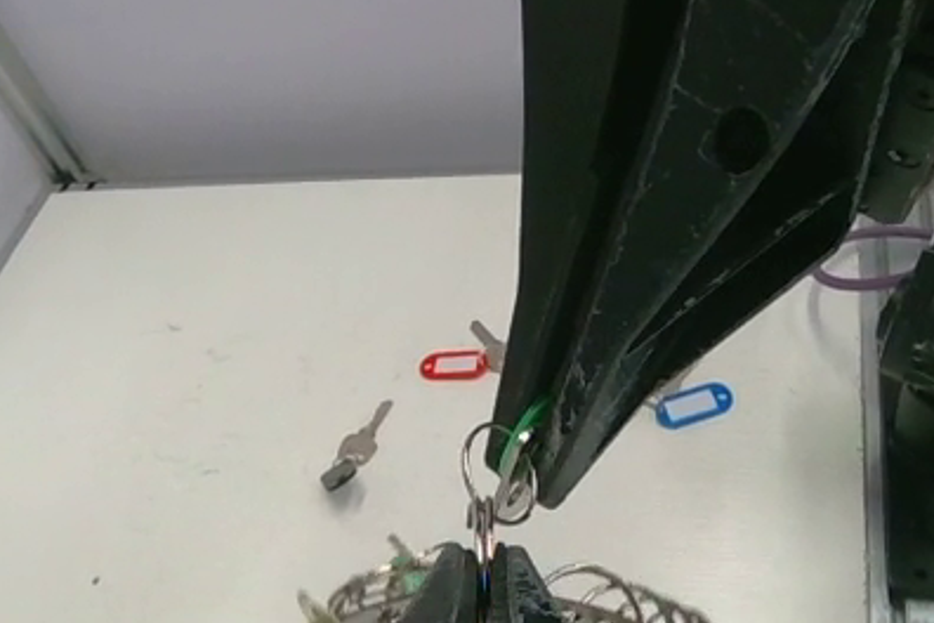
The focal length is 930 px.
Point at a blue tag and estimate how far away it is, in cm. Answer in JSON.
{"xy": [704, 402], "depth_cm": 57.3}
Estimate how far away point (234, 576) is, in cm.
57.3
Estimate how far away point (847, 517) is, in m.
0.514
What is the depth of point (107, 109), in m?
0.840
